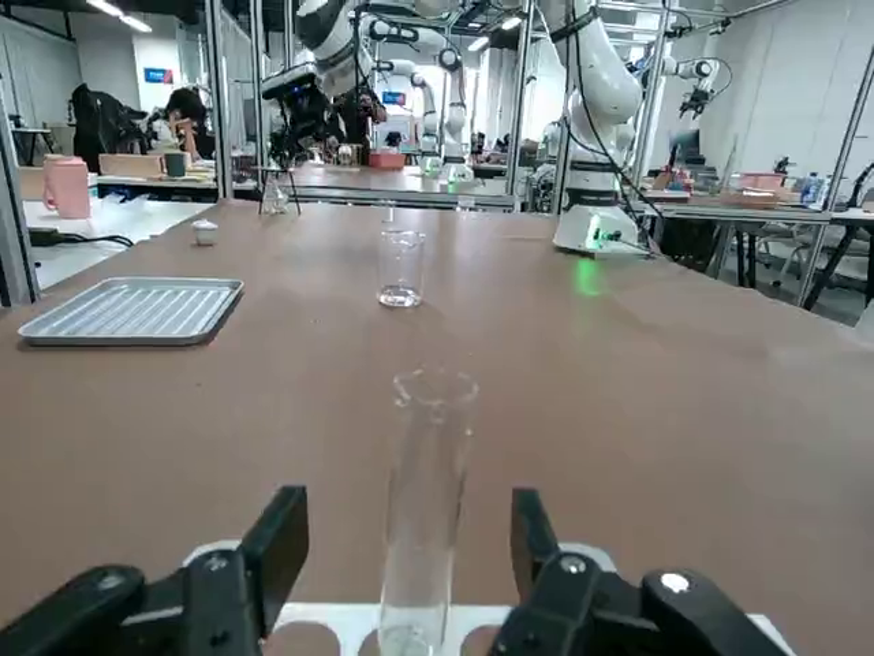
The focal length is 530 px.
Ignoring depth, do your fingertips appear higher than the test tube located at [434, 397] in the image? No
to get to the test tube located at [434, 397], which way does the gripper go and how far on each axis Right 0.008 metres, then up 0.043 metres, then back 0.039 metres
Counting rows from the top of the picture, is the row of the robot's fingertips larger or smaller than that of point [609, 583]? Smaller
